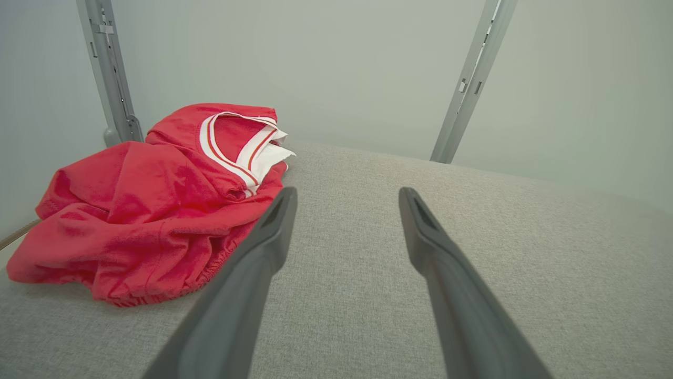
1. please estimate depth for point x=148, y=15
Close to 65.8 cm.
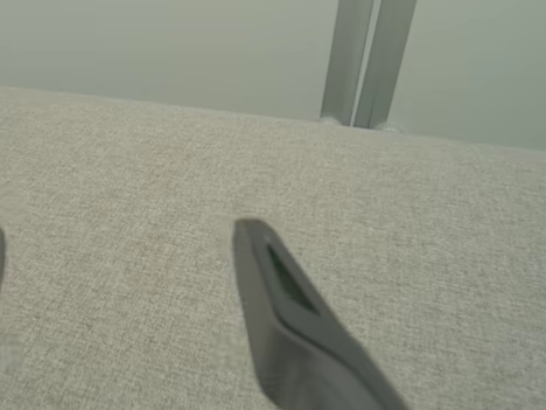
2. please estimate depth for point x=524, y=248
Close to 30.0 cm.
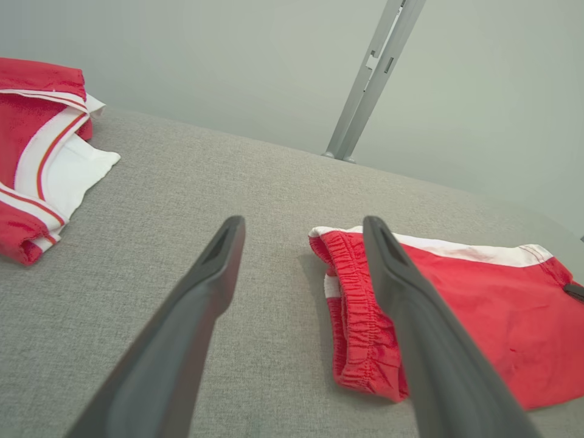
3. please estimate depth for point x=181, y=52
Close to 60.2 cm.
